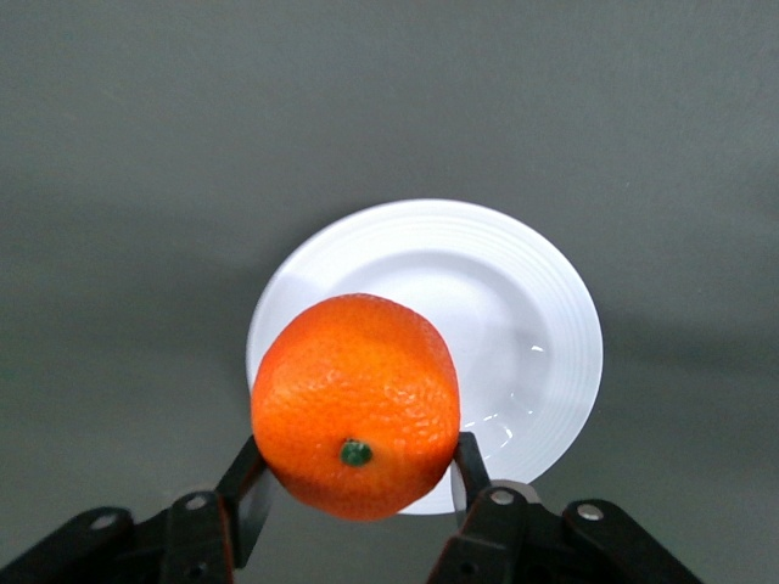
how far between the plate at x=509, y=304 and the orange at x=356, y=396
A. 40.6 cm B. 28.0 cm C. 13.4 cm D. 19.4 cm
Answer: D.
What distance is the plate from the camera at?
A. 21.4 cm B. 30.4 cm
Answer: B.
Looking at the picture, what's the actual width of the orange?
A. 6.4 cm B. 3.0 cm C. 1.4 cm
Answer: A.
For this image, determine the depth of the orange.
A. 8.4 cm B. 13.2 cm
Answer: B.
